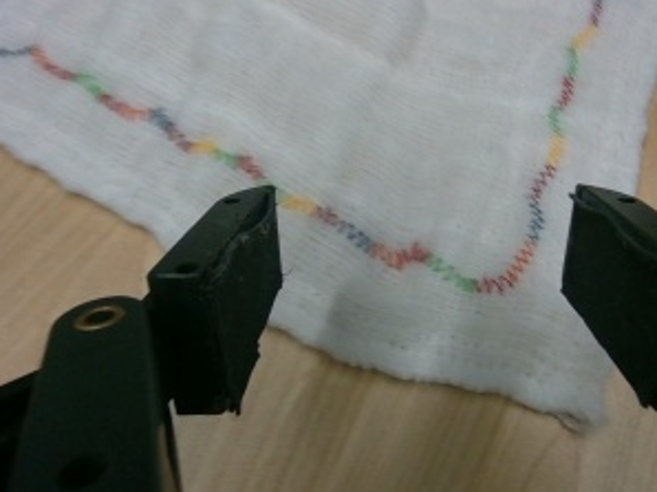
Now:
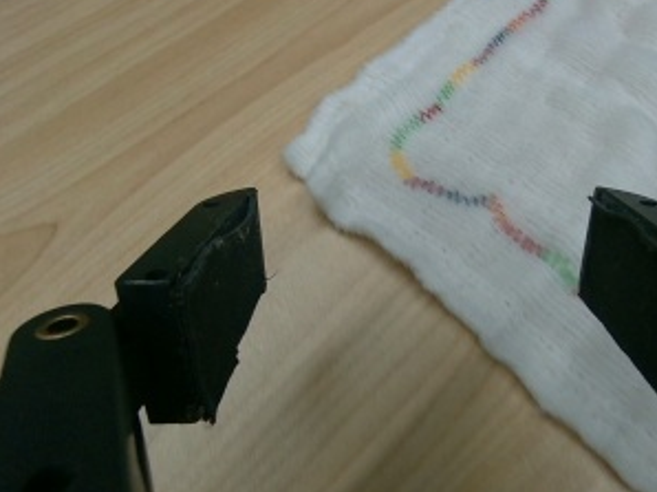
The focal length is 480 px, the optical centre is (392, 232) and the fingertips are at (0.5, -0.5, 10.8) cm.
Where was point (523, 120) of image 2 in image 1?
out of view
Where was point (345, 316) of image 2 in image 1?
out of view
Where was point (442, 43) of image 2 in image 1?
out of view
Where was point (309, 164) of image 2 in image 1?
out of view
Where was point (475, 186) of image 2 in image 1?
[19, 40]
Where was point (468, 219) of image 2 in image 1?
[10, 67]
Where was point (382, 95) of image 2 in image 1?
out of view
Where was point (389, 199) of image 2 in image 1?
out of view
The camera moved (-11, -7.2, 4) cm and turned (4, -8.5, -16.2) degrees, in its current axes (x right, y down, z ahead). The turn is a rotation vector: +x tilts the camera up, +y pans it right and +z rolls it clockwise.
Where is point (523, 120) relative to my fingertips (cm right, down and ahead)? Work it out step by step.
Match in image 1: out of view, so can't triangulate
Depth by eye ≈ 16.2 cm
Right of the camera = (x - centre x) × depth / focal length = (523 - 392) × 16.2 / 480 = 4.4 cm
Down from the camera = (y - centre y) × depth / focal length = (120 - 232) × 16.2 / 480 = -3.8 cm
Offset = (right, down, depth) - fingertips = (4.4, -3.8, 16.2) - (0.5, -0.5, 10.8) = (3.9, -3.3, 5.4) cm
Between the fingers? no
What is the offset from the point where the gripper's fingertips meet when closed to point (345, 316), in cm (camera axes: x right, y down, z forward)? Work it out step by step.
Match in image 1: out of view, so can't triangulate
Depth by eye ≈ 13.1 cm
Right of the camera = (x - centre x) × depth / focal length = (345 - 392) × 13.1 / 480 = -1.3 cm
Down from the camera = (y - centre y) × depth / focal length = (316 - 232) × 13.1 / 480 = 2.3 cm
Offset = (right, down, depth) - fingertips = (-1.3, 2.3, 13.1) - (0.5, -0.5, 10.8) = (-1.8, 2.8, 2.3) cm
Between the fingers? no
